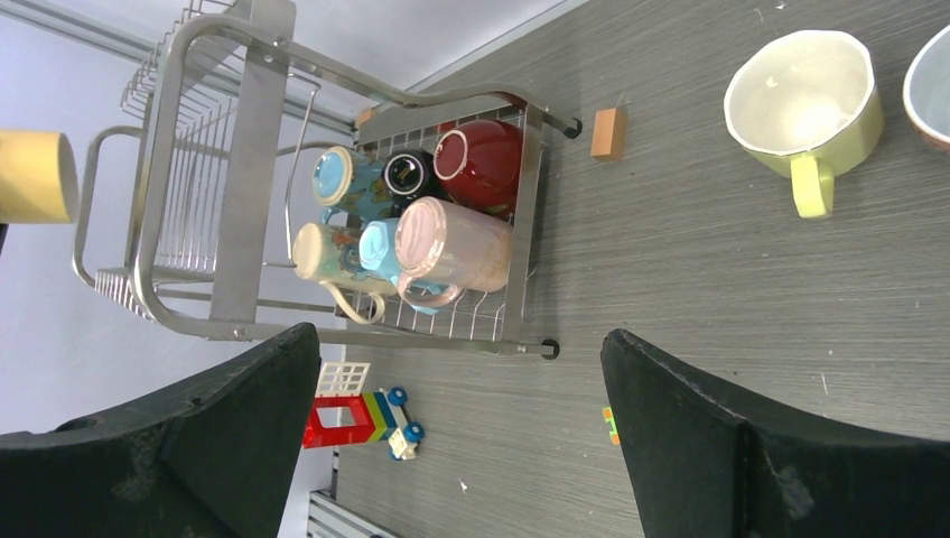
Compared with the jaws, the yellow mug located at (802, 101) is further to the right in the image.
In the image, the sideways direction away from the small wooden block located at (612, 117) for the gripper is left.
